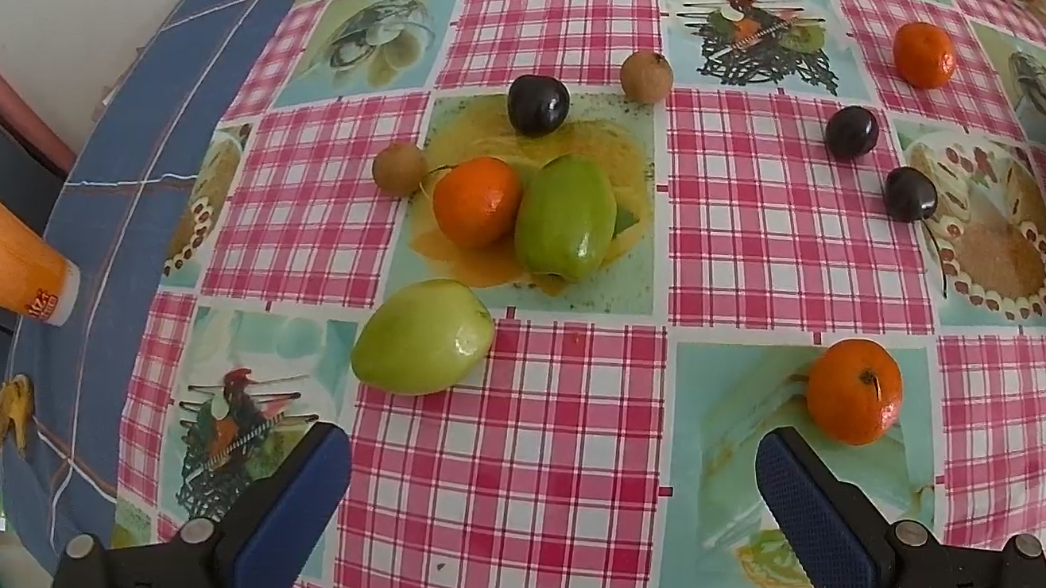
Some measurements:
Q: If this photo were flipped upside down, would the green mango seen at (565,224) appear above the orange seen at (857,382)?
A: no
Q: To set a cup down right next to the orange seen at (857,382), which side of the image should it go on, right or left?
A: right
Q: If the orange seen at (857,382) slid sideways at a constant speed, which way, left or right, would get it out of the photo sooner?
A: right
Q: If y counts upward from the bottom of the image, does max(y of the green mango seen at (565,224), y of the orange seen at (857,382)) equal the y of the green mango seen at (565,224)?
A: yes
